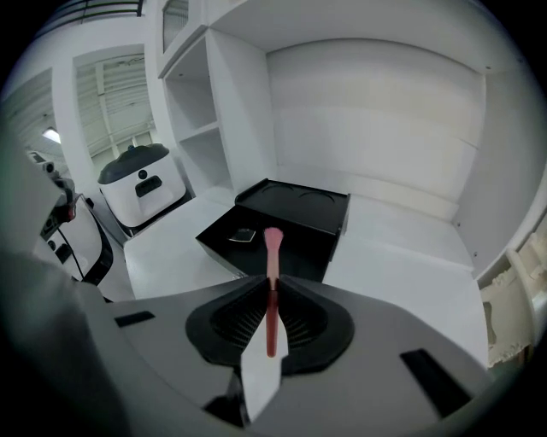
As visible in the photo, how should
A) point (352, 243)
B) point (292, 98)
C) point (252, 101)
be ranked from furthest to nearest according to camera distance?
point (292, 98), point (252, 101), point (352, 243)

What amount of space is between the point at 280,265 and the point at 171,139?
1.299 metres

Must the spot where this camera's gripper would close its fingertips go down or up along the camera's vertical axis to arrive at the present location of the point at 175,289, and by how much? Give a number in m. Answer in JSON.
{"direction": "down", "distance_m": 0.096}

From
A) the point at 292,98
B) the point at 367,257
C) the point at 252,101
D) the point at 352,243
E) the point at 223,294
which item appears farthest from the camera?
the point at 292,98

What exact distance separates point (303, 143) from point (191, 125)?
43.2 centimetres

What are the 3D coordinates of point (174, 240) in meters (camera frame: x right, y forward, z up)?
(-0.286, 0.317, -0.071)

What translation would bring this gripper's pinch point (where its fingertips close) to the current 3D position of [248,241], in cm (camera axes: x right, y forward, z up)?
(-4.6, 15.7, -0.2)

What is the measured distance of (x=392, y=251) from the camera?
218mm

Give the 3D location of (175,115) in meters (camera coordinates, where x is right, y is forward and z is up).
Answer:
(-0.349, 0.324, 0.356)

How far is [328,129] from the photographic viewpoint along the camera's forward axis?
0.335 meters

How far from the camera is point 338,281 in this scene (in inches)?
7.79

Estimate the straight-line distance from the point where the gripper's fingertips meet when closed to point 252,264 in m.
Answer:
0.148

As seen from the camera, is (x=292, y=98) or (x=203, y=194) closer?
(x=292, y=98)

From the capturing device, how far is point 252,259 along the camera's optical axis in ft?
0.827

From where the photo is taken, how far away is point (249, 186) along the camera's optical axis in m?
0.386

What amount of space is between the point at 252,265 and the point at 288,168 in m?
0.380

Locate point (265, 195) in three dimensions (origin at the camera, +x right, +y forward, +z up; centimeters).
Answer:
(-2.1, 32.2, 5.0)

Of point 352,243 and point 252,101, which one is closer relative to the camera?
point 352,243

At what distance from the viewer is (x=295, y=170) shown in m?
0.469

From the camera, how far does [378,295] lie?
162mm

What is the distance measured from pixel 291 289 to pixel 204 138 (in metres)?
0.604

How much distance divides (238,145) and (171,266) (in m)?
0.342

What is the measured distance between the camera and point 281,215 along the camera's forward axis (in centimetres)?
25.3

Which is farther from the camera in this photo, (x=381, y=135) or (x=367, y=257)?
(x=381, y=135)

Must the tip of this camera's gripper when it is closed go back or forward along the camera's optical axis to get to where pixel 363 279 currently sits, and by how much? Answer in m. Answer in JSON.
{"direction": "forward", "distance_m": 0.084}

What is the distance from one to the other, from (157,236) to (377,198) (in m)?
0.729

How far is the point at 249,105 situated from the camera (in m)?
0.290
